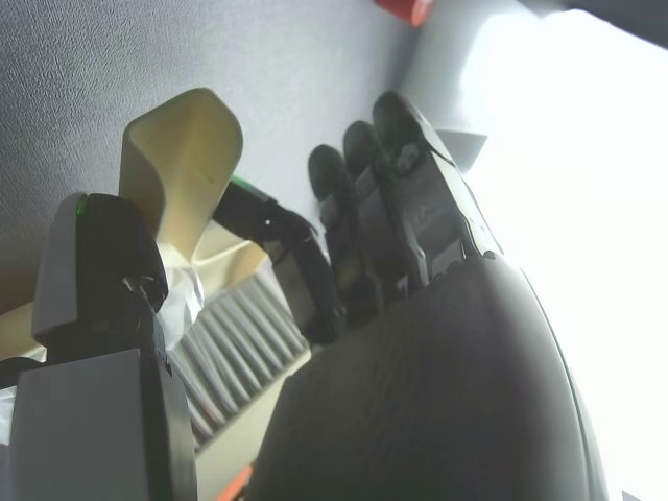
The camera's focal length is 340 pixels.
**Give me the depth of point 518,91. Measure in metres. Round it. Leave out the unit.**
0.26

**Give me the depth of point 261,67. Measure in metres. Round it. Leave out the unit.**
0.17

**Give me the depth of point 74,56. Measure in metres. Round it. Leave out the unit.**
0.11

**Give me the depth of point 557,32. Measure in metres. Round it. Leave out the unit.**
0.22

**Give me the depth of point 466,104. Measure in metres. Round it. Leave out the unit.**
0.29

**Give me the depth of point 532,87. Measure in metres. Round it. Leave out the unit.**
0.26

